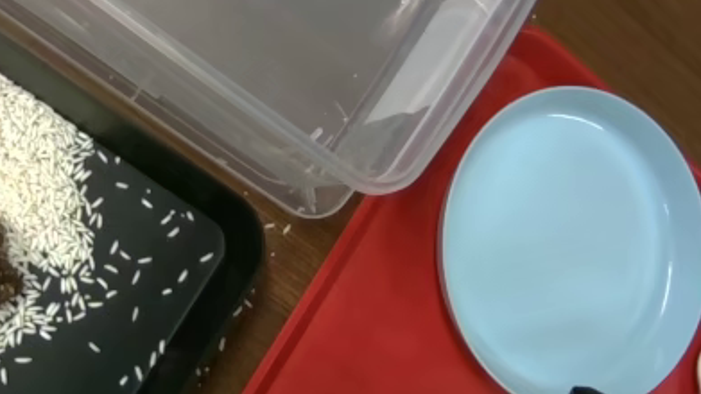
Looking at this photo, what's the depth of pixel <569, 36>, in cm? It's about 38.4cm away.
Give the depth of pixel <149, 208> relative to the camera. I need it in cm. Around 27.4cm.
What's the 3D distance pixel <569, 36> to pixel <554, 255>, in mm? It's about 138mm.
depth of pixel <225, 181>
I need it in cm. I'd estimate 29.0cm.
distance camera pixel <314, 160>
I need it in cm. Approximately 20.3cm.
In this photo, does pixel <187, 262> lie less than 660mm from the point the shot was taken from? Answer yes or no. yes
